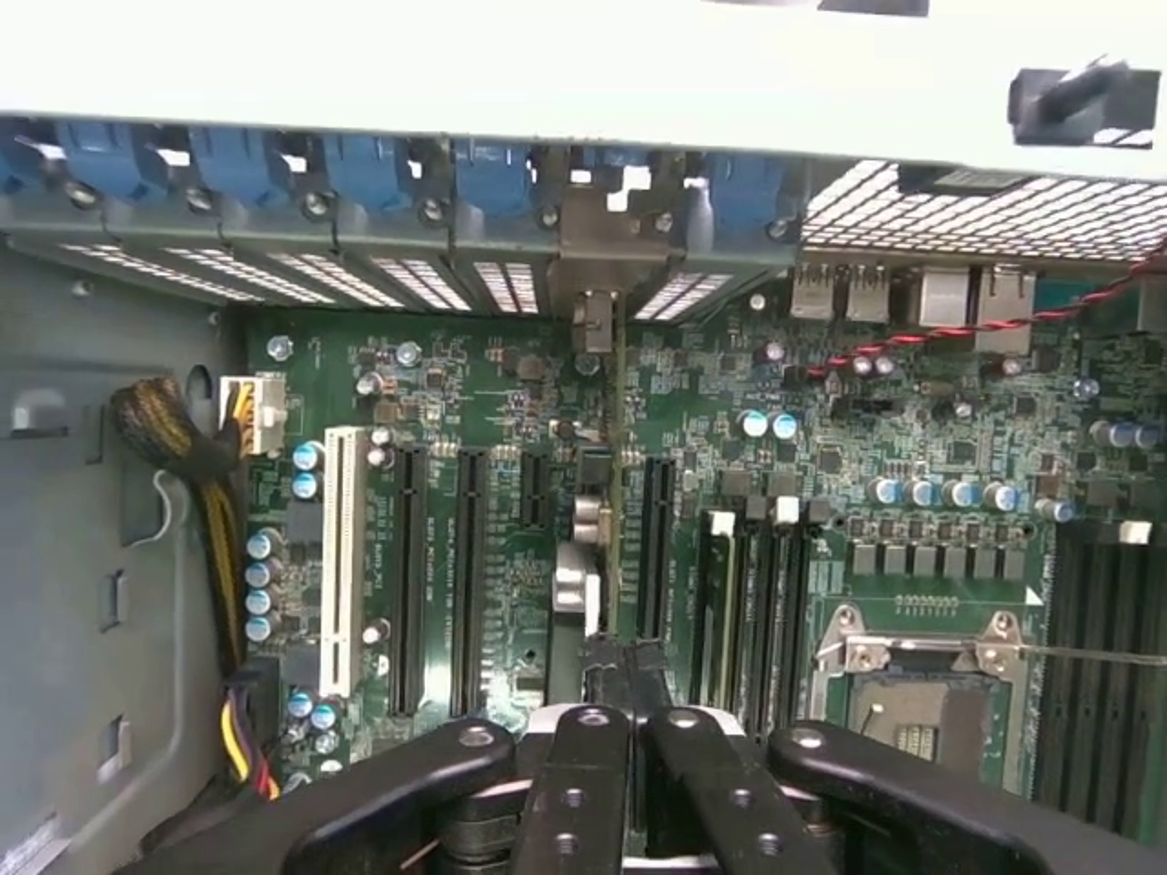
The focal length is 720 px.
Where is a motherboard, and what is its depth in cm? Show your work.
Pixel: (836, 542)
Opposite edges: (250, 531), (1063, 552)
Size in pixels = sqrt((1063 - 250)^2 + (552 - 531)^2) = 813 px
Physical size ≈ 27.5 cm
Depth = focal length * physical size / size in pixels = 720 * 27.5 / 813 = 24.4 cm
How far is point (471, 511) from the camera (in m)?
0.236
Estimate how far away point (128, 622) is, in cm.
18.6
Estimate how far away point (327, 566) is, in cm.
22.5
